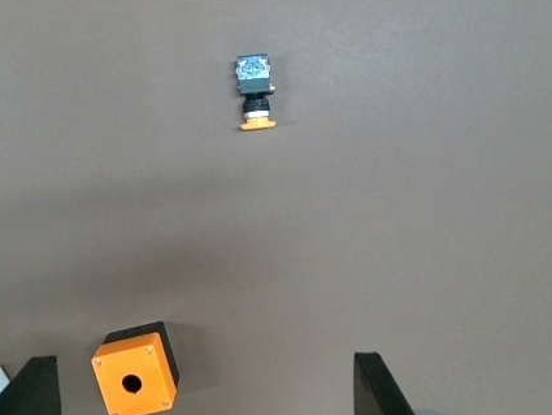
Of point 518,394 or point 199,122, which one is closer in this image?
point 199,122

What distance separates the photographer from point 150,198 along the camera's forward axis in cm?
57.4

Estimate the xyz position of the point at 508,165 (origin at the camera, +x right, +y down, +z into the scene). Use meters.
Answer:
(0.261, -0.048, 0.582)

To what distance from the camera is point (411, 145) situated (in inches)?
22.58

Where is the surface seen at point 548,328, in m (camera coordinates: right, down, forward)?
(0.321, 0.142, 0.624)

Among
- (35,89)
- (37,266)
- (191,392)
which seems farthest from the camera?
(191,392)

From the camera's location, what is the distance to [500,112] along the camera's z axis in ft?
1.87

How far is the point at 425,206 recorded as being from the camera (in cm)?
58.9

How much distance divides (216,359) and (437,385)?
0.884 feet

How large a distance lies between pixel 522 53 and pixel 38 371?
0.58m

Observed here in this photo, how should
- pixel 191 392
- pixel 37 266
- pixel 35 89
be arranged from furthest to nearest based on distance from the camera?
pixel 191 392 → pixel 37 266 → pixel 35 89

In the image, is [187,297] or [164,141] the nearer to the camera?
[164,141]

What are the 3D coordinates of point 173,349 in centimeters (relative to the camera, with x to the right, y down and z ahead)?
(-12.6, 17.2, 61.3)

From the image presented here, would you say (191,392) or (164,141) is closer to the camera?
(164,141)

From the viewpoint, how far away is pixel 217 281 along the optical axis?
59.8 centimetres

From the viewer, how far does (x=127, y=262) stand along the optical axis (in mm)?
589

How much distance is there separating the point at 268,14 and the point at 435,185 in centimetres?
26.8

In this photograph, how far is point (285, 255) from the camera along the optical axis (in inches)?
23.39

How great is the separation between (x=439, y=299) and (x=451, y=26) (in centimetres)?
31.1

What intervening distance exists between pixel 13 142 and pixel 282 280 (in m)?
0.35

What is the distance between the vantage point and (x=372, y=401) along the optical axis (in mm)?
133

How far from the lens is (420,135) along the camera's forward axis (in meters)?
0.57

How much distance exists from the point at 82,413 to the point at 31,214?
259 millimetres
